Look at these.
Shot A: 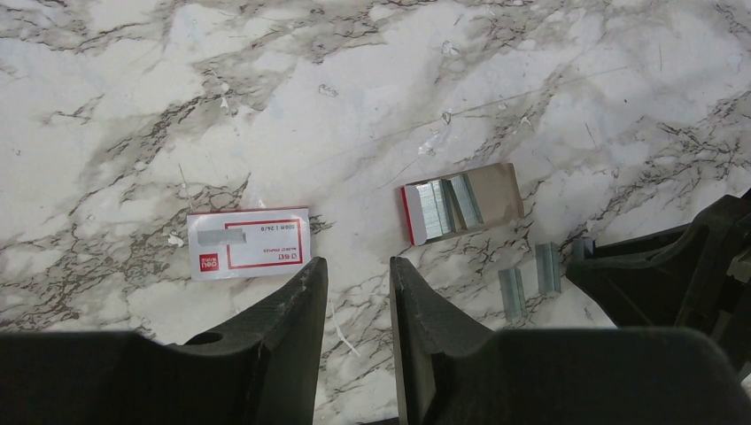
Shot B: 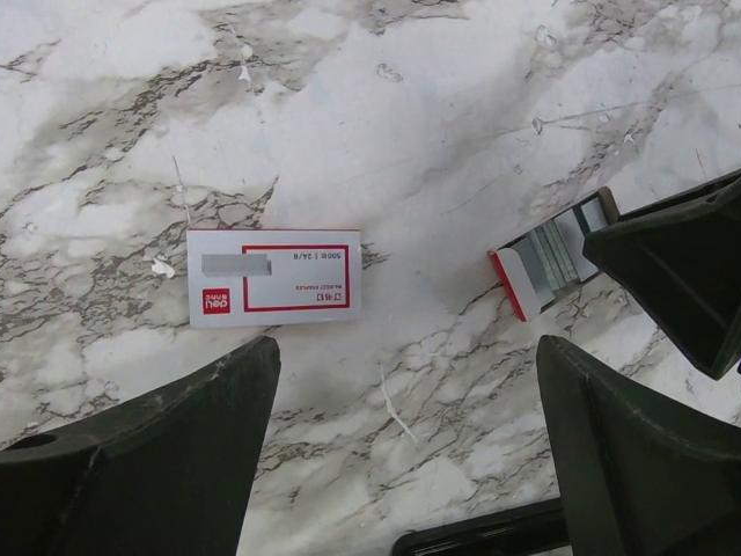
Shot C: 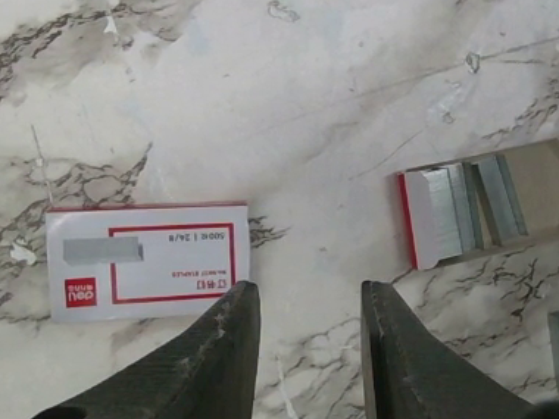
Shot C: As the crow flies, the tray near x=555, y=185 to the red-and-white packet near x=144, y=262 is 0.162 m.
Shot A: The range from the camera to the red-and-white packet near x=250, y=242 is 0.223 m.
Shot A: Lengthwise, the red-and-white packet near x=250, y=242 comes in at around 0.069 m.
